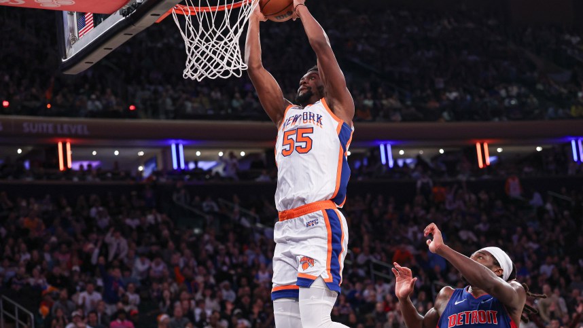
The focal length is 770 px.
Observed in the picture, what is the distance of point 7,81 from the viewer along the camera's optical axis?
19891mm

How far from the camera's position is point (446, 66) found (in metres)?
27.5

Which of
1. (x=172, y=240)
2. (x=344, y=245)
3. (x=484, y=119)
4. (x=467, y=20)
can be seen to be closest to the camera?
(x=344, y=245)

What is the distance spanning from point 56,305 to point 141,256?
3025 mm

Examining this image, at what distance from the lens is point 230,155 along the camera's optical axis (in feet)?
77.0

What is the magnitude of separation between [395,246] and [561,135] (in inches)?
396

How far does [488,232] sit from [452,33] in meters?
11.3

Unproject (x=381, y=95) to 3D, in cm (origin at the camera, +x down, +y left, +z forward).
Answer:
(-223, -293, 2505)

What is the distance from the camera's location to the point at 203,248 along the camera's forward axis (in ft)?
53.6

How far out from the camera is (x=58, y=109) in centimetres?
2067

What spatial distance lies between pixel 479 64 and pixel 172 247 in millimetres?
15829

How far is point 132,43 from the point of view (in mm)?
23750

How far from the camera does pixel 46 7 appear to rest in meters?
6.21

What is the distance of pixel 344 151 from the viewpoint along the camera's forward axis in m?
4.49

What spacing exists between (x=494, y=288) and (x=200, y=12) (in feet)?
12.9

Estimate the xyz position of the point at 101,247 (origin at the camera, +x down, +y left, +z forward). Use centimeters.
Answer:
(168, 382, 1550)

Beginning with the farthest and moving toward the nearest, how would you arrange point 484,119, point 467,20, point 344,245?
point 467,20
point 484,119
point 344,245

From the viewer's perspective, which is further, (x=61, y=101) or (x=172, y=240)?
(x=61, y=101)

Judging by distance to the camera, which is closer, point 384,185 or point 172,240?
point 172,240

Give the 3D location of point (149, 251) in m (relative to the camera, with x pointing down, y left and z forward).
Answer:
(1.80, 2.91, 15.81)

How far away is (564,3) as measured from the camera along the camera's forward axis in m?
33.6

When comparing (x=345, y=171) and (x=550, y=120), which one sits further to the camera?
(x=550, y=120)

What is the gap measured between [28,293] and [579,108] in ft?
61.5
